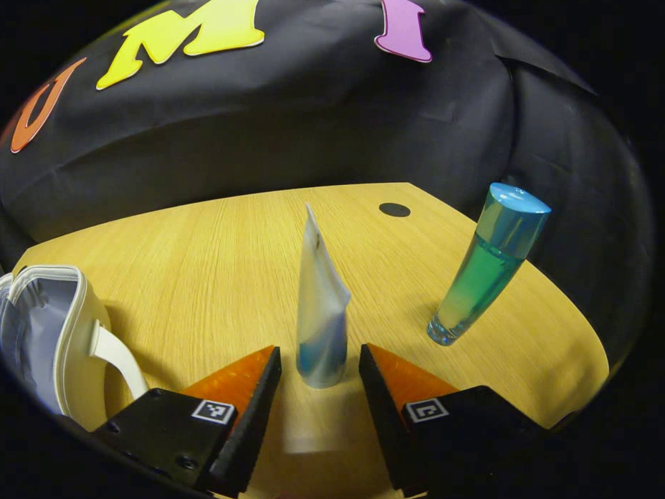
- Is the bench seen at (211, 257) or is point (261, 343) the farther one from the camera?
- The bench seen at (211, 257), I'd say.
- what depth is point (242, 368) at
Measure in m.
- I'd estimate 0.102 metres.
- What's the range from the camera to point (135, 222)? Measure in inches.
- About 12.2 inches.
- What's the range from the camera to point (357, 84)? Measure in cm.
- Depth: 31.2 centimetres.
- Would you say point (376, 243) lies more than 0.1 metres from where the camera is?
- Yes
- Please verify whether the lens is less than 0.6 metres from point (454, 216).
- Yes
